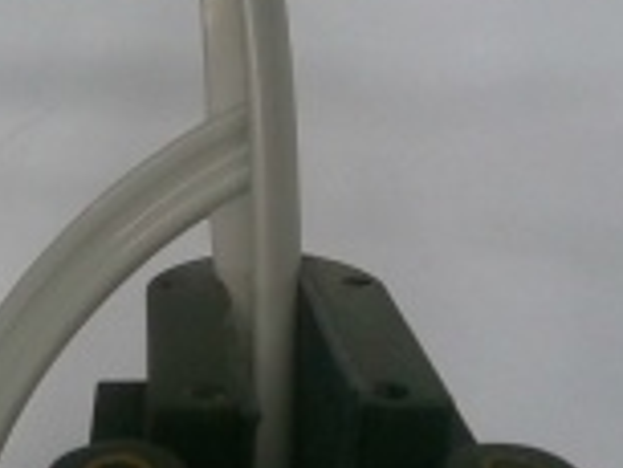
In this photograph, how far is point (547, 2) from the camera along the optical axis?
0.730 ft

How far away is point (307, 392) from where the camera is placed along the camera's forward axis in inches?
3.64

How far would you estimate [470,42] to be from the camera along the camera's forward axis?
22.2 centimetres

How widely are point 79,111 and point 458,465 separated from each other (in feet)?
0.59

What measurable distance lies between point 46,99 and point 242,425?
0.18 m

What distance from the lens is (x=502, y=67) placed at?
21.9 centimetres

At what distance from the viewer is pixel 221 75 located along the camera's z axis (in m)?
0.10

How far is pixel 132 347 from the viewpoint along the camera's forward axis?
0.21m

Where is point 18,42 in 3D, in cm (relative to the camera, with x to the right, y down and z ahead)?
(-8.2, -5.4, 24.2)

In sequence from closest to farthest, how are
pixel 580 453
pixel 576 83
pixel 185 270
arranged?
pixel 185 270
pixel 580 453
pixel 576 83

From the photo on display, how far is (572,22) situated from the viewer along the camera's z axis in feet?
0.72

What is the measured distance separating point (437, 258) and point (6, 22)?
138 mm

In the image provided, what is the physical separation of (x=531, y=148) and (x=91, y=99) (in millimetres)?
111

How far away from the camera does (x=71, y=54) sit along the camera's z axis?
0.782 feet

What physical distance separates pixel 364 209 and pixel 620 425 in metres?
0.07

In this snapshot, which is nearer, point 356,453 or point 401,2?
point 356,453

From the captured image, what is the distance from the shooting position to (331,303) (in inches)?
3.76

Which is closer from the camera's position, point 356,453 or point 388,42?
point 356,453

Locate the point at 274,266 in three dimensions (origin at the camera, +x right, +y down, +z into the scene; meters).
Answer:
(-0.004, 0.004, 0.097)

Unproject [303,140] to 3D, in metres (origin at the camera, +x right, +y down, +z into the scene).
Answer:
(-0.003, -0.023, 0.220)

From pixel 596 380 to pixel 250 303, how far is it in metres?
0.12

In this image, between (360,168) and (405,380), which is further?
(360,168)

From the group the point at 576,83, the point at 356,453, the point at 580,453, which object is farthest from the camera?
the point at 576,83
